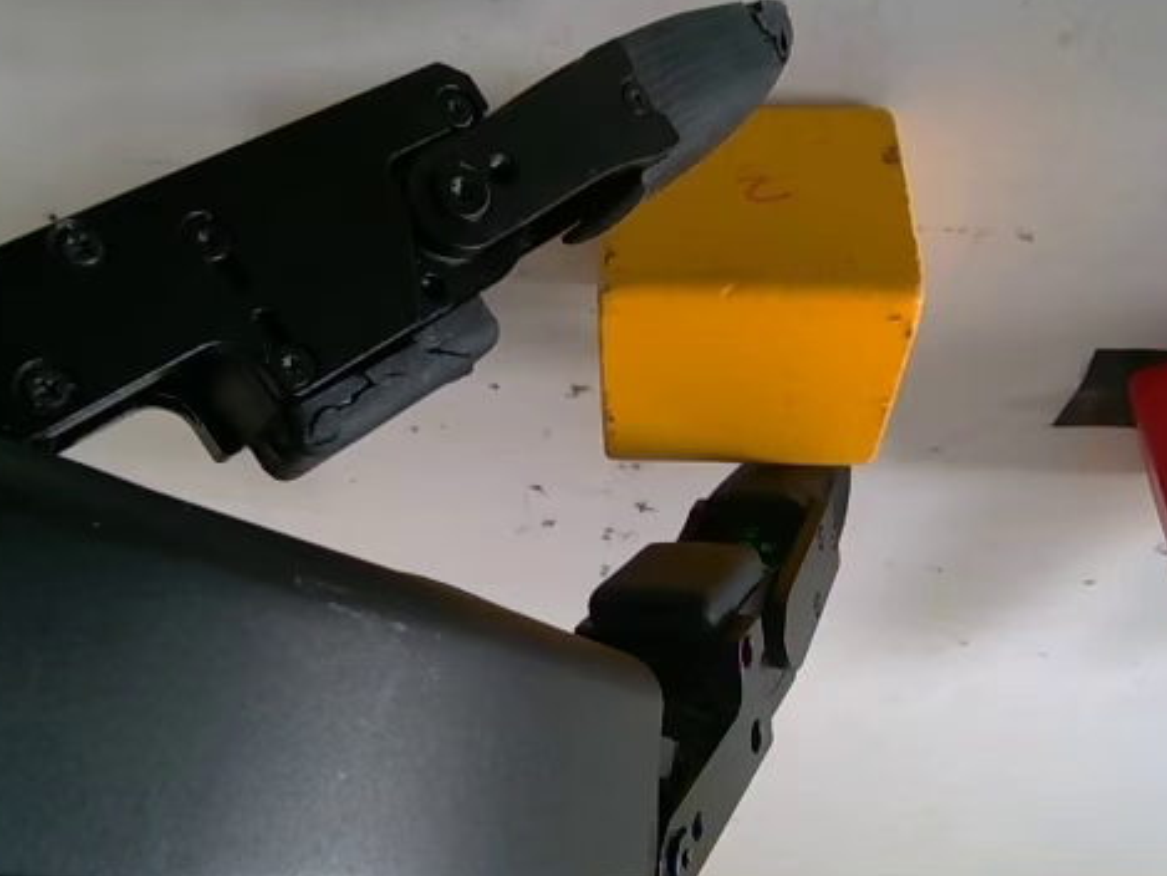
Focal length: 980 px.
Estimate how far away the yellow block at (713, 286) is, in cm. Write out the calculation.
True size ≈ 4.7 cm
Edges: (600, 286), (919, 286)
Size in pixels = 919 - 600 = 319 px
Depth = focal length × true size / size in pixels = 980 × 4.7 / 319 = 14.4 cm
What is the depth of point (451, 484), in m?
0.280
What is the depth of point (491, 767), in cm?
7.7
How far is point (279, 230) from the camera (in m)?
0.086
